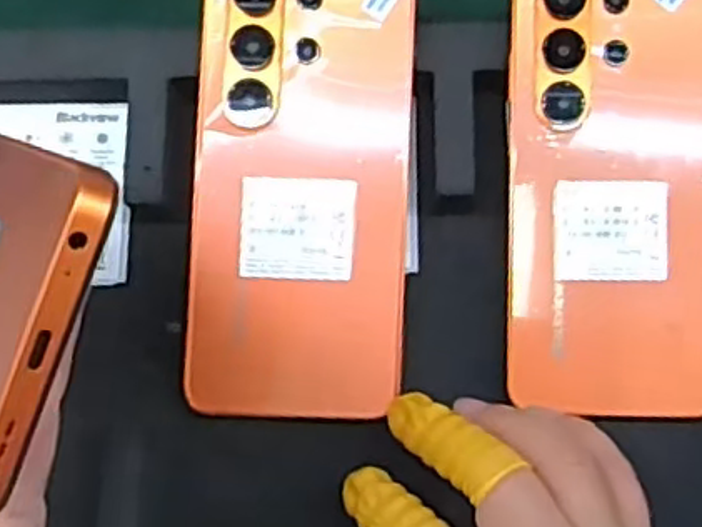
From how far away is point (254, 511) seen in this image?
327mm

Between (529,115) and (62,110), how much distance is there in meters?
0.185

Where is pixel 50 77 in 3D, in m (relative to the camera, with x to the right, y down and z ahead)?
(-0.113, -0.071, 0.375)

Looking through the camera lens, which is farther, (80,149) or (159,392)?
(80,149)

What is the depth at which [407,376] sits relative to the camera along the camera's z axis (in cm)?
34.3

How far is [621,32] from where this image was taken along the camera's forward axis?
13.41 inches

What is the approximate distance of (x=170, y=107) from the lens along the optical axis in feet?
1.186

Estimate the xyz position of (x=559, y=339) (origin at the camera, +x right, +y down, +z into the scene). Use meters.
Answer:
(0.077, 0.027, 0.334)

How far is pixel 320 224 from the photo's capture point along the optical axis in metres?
0.344

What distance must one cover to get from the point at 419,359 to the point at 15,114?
0.619 ft

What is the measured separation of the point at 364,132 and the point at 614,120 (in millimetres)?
93

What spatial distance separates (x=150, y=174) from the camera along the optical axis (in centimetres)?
35.5

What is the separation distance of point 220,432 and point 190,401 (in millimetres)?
16

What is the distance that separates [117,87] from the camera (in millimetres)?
370

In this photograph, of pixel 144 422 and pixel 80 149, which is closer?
pixel 144 422

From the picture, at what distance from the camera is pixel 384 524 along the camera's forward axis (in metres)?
0.289

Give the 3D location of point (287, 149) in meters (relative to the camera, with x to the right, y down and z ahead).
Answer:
(-0.022, -0.042, 0.347)

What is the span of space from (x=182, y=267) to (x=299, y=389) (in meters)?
0.062

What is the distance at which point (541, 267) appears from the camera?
33.7cm

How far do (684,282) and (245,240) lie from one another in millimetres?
161

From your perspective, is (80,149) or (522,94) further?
(80,149)
